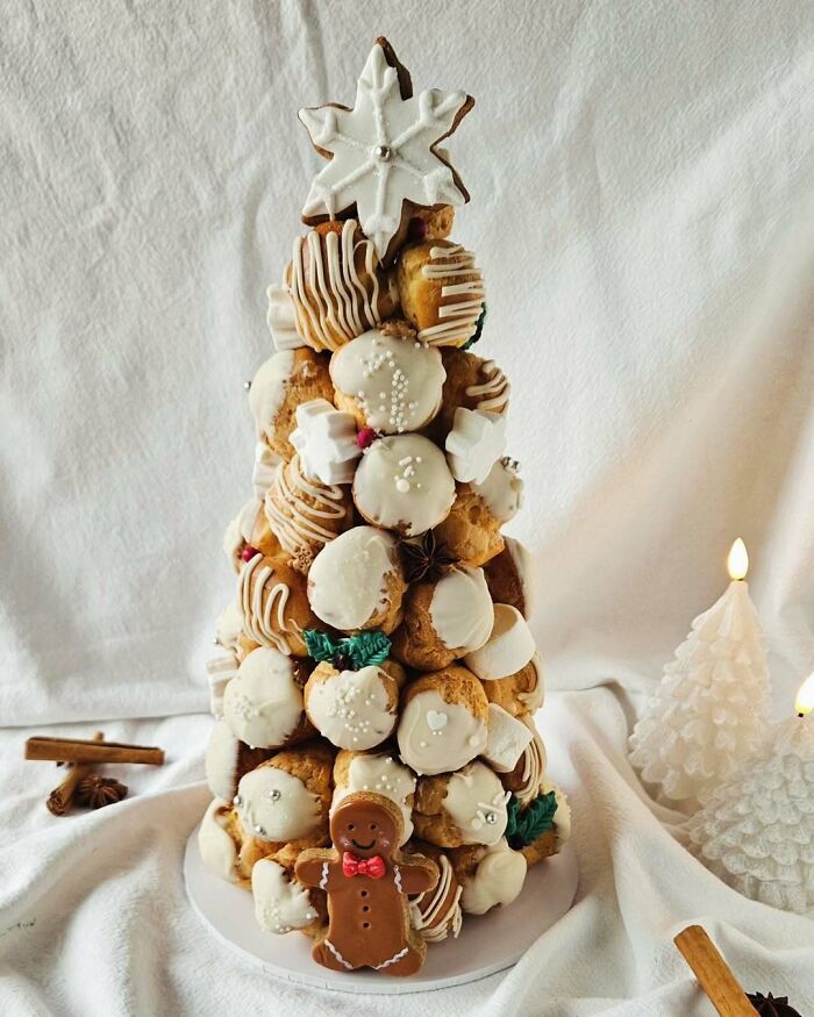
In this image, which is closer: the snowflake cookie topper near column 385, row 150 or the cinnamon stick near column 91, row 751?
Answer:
the snowflake cookie topper
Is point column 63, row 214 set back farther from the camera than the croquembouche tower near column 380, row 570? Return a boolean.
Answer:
true
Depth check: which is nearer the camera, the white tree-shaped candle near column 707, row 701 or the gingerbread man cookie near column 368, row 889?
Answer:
the gingerbread man cookie
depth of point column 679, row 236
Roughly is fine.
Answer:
99cm
